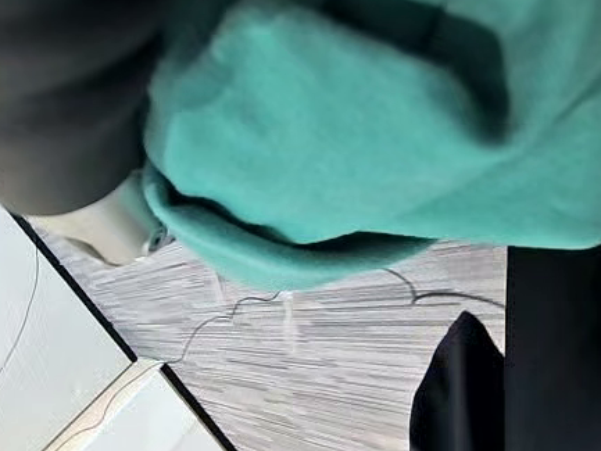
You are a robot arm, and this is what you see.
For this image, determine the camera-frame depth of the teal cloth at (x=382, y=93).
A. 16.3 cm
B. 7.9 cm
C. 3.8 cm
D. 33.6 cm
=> B
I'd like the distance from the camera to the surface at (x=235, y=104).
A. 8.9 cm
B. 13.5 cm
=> A
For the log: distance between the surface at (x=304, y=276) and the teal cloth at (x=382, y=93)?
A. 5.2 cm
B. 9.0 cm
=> A
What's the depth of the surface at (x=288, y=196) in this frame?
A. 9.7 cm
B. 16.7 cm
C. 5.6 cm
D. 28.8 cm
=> A
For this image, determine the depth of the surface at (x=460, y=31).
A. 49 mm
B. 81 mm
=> B
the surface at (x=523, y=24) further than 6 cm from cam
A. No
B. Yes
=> B
